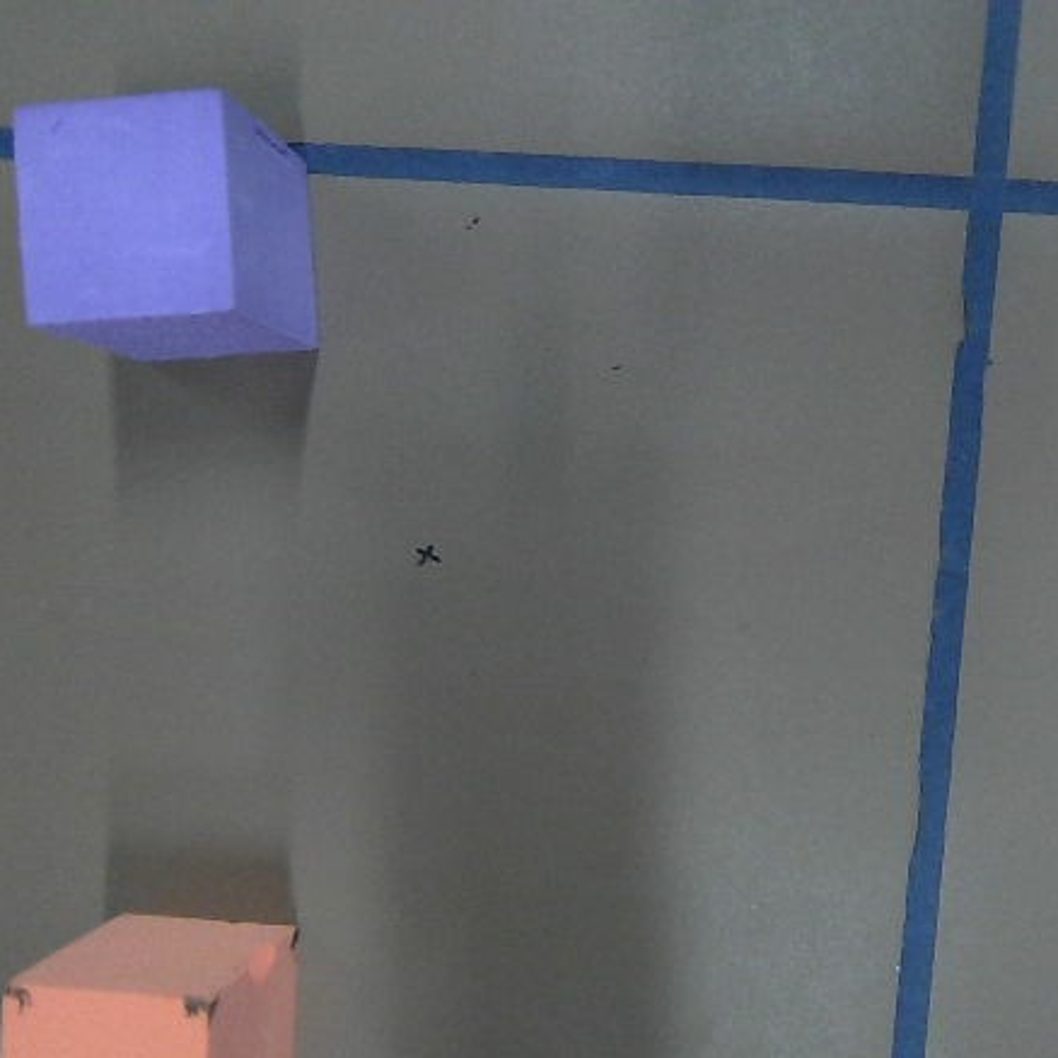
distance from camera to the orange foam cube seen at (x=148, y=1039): 30.3 cm
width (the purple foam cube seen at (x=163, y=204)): 8.0 cm
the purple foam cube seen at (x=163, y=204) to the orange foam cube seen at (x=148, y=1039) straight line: 22.6 cm
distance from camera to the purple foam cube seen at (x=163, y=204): 30.0 cm
